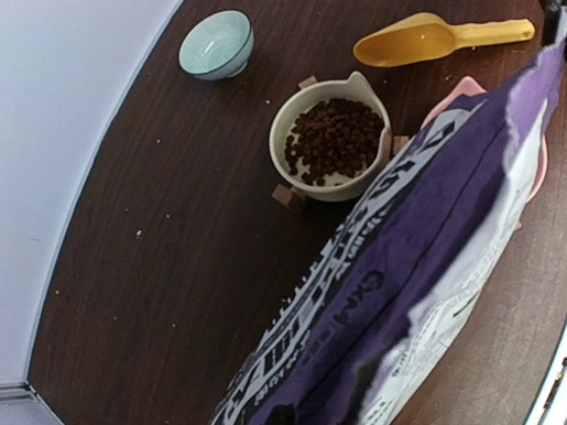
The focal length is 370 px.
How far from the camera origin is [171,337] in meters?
0.436

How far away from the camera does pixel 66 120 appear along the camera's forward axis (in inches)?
21.10

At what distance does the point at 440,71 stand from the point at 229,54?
28.7 cm

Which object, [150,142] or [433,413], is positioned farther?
[150,142]

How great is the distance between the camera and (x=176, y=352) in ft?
1.404

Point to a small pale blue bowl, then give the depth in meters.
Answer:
[216, 43], 0.496 meters

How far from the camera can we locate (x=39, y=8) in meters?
0.421

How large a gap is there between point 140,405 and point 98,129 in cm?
45.7

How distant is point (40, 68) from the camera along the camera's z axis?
46.4 cm

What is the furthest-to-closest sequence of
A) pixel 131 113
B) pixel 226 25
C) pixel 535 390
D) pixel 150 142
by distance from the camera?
pixel 131 113
pixel 150 142
pixel 226 25
pixel 535 390

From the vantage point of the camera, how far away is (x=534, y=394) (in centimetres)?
27.3

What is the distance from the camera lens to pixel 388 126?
342 millimetres

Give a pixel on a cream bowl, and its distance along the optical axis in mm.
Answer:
(289, 121), 406 mm

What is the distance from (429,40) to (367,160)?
0.168 metres

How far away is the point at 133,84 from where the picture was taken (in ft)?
1.942

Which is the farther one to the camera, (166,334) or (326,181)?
(166,334)

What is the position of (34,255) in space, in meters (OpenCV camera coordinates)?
(-0.437, 0.070, 0.548)

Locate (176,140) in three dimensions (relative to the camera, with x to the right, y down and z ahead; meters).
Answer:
(-0.154, -0.104, 0.512)

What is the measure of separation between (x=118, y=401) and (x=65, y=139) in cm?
42.2
